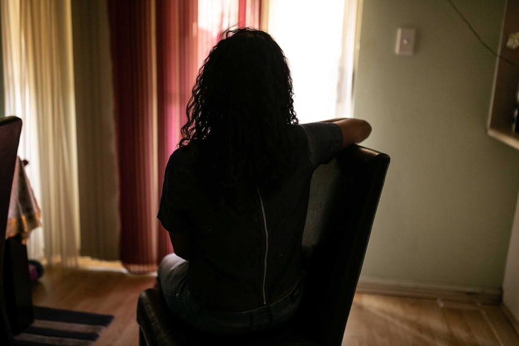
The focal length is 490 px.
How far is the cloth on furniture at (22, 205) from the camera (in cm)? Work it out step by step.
Edge pixels: (18, 156), (8, 238)
True span ≈ 32.5 cm
Span in the image = sqrt((18 - 8)^2 + (238 - 156)^2) = 83 px
Distance from the camera = focal length * true span / span in the image = 490 * 32.5 / 83 = 191.9 cm
